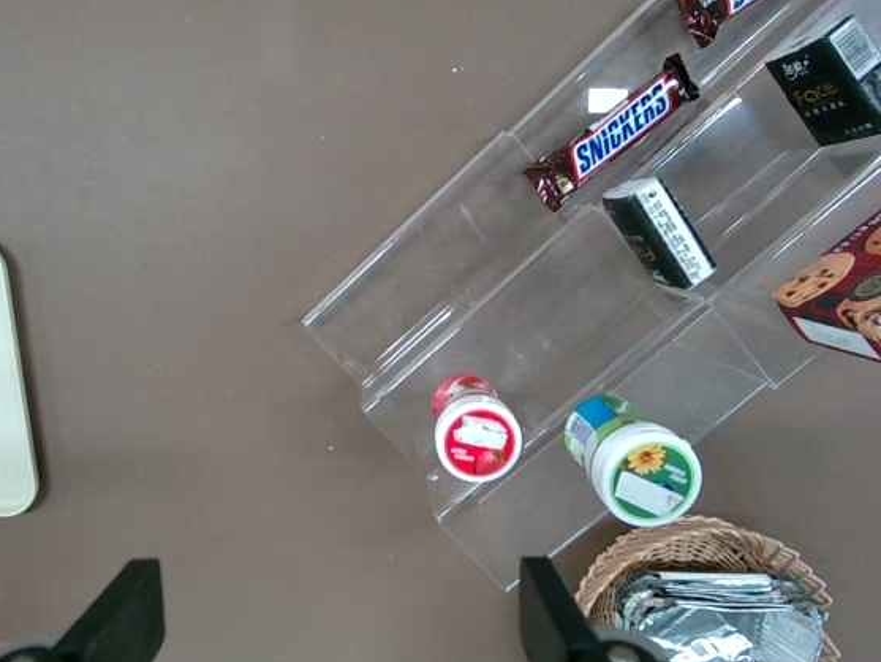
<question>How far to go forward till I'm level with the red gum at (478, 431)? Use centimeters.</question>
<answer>Approximately 22.8 centimeters</answer>
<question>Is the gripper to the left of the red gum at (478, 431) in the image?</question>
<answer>Yep</answer>
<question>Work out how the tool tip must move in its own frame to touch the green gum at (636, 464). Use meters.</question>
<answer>Right 0.143 meters; down 0.027 meters; forward 0.165 meters</answer>
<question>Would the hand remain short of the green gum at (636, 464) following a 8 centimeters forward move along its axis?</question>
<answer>Yep</answer>
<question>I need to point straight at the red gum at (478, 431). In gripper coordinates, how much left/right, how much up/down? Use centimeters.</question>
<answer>Right 6.9 centimeters; down 2.6 centimeters</answer>
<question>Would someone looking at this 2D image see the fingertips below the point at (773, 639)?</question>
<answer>Nope</answer>
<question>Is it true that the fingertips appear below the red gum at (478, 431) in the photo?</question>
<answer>Yep</answer>
